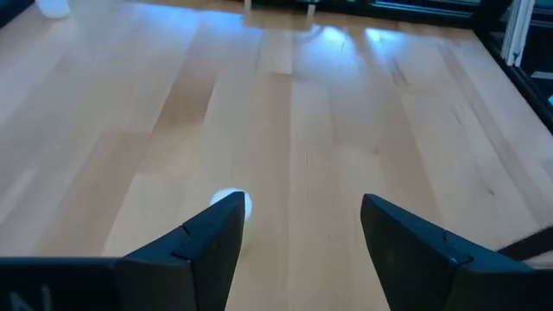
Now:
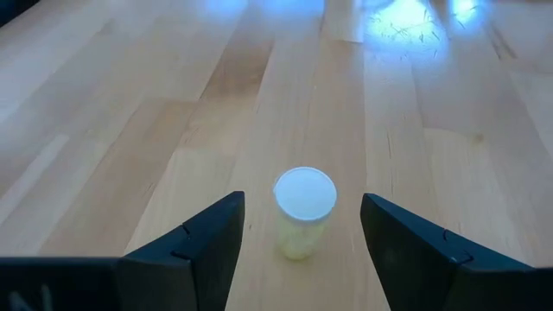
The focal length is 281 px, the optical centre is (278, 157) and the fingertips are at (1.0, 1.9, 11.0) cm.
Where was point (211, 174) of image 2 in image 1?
[164, 194]
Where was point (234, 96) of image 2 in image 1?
[183, 125]
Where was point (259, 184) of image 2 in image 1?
[203, 200]
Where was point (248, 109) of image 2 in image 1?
[195, 137]
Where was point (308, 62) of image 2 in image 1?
[246, 93]
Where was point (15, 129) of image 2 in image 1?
out of view
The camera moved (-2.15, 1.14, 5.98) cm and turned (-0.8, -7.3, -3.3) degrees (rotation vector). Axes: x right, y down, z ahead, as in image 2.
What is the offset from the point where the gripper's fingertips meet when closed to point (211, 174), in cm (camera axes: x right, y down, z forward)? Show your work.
In image 1: (164, 194)
Lens distortion: small
With the camera's turn undone = (164, 194) rotated by (0.8, 7.3, 3.3) degrees = (202, 183)
Parallax in x = 202 - 211 = -9 px, too small to triangulate
Estimated depth ≈ 19.5 cm
Right of the camera = (x - centre x) * depth / focal length = (211 - 278) * 19.5 / 281 = -4.6 cm
Down from the camera = (y - centre y) * depth / focal length = (174 - 157) * 19.5 / 281 = 1.2 cm
Offset = (right, down, depth) - fingertips = (-4.6, 1.2, 19.5) - (1.0, 1.9, 11.0) = (-5.6, -0.7, 8.5) cm
Would the fingertips close on that exact spot? no
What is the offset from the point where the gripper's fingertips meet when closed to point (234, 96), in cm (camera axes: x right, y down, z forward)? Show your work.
In image 1: (183, 125)
Lens distortion: small
With the camera's turn undone = (183, 125) rotated by (0.8, 7.3, 3.3) degrees = (223, 118)
Parallax in y = 118 - 96 = 22 px
Pixels from centre = 118 - 157 = -39 px
Depth = (focal length * move down - pixels from centre * move ahead) / parallax = (281 * 1.14 - (-39) * 5.98) / 22 = (320.34 - (-233.22)) / 22 = 553.56 / 22 = 25.2 cm
Right of the camera = (x - centre x) * depth / focal length = (234 - 278) * 25.2 / 281 = -3.9 cm
Down from the camera = (y - centre y) * depth / focal length = (96 - 157) * 25.2 / 281 = -5.5 cm
Offset = (right, down, depth) - fingertips = (-3.9, -5.5, 25.2) - (1.0, 1.9, 11.0) = (-4.9, -7.4, 14.2) cm
Would the fingertips close on that exact spot? no
